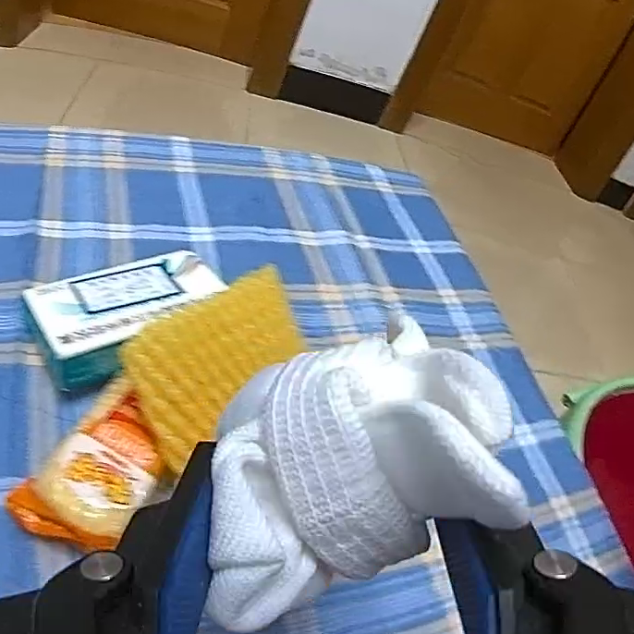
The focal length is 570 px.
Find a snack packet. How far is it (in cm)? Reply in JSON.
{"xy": [104, 469], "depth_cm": 18.4}
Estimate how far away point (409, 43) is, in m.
1.654
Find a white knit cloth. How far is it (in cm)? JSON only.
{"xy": [351, 445], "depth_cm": 9.0}
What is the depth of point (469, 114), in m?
2.099
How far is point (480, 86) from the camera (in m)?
2.022
